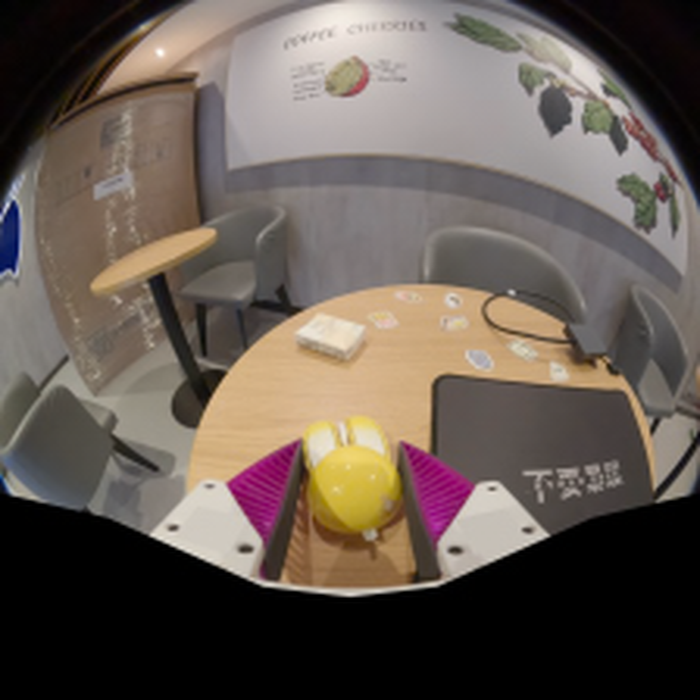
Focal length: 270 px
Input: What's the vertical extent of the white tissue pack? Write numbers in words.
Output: Two centimetres.
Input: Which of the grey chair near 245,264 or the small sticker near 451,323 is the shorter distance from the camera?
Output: The small sticker.
